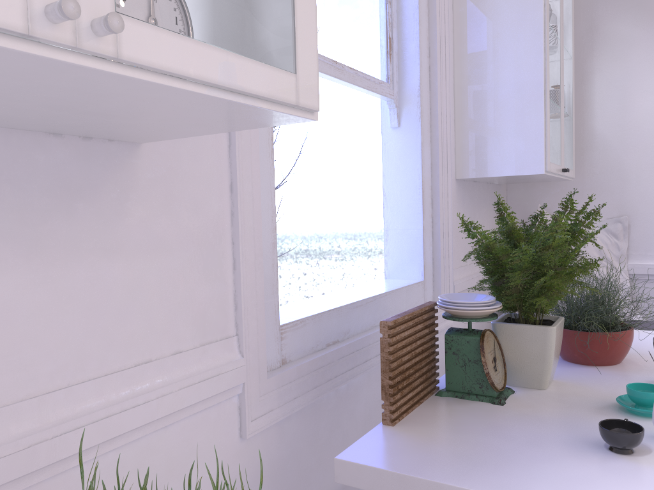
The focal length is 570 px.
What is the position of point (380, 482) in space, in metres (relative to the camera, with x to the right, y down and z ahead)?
(0.10, 0.44, 1.05)

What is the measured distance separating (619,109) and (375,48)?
64.0 inches

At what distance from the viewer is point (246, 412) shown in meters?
1.29

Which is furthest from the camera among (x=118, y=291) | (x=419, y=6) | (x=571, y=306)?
(x=419, y=6)

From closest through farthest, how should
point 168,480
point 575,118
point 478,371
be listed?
point 168,480
point 478,371
point 575,118

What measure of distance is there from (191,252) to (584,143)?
269 cm

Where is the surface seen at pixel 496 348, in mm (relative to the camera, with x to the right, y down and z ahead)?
(441, 270, 1474)

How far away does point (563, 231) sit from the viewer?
1.43m

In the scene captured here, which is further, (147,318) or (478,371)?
(478,371)

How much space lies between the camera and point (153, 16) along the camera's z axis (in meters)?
0.56

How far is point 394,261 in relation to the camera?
2421 mm

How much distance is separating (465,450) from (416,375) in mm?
268

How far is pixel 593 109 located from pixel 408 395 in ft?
8.08

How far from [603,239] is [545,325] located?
1.84 metres

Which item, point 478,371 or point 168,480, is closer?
point 168,480

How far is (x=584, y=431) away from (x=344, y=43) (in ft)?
4.76

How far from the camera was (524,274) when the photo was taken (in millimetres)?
1366

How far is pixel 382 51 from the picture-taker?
7.43ft

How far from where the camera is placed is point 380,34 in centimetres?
225

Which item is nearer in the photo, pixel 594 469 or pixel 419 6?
pixel 594 469

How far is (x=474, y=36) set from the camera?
2497 millimetres

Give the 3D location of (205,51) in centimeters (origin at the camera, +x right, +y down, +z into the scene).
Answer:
(-13, -21, 63)

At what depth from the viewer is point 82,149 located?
0.94 meters
